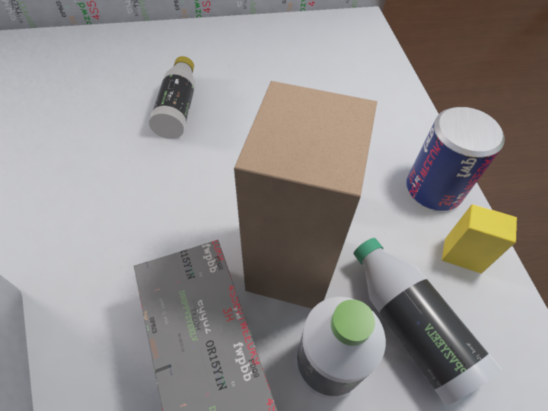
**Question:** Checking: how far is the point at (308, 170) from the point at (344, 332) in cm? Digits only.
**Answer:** 12

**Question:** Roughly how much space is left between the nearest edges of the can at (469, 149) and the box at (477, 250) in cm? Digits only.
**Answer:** 4

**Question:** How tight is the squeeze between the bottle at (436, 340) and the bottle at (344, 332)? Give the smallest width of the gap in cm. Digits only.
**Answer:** 3

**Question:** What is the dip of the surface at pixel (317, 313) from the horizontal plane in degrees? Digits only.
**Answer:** 53

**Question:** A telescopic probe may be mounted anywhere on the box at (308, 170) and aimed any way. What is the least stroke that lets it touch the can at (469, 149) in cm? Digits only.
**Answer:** 12

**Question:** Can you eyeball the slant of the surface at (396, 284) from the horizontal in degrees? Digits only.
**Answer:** 24

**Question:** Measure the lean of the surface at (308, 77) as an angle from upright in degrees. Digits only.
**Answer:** 90

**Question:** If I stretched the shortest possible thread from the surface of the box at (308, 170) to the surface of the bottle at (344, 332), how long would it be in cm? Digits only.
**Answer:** 2

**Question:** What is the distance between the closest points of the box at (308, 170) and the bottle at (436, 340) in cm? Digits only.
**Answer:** 2

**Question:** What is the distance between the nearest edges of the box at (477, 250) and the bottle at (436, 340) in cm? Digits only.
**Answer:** 5

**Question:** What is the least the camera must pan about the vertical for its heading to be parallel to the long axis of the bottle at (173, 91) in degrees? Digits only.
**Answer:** 1

